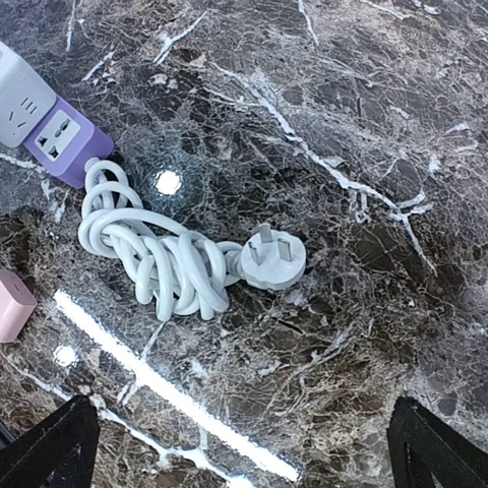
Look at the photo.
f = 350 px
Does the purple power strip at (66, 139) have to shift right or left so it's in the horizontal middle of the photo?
Right
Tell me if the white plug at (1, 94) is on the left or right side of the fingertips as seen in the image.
Left
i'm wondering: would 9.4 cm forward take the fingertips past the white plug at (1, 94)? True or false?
False
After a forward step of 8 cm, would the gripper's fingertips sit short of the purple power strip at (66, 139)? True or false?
True
